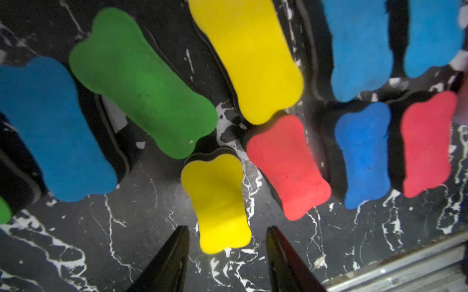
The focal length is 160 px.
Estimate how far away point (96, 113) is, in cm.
9.3
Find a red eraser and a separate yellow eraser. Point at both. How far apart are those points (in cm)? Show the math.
Red eraser: pixel (277, 149), depth ~ 10.0 cm
Separate yellow eraser: pixel (239, 24), depth ~ 8.0 cm
Offset in the image plane ~ 6.3 cm
Depth offset = 10.0 - 8.0 = 2.0 cm
Distance = sqrt(offset in the image plane**2 + depth offset**2) = sqrt(6.3**2 + 2.0**2) = 6.6 cm
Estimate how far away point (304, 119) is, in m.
0.117
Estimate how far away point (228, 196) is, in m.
0.107
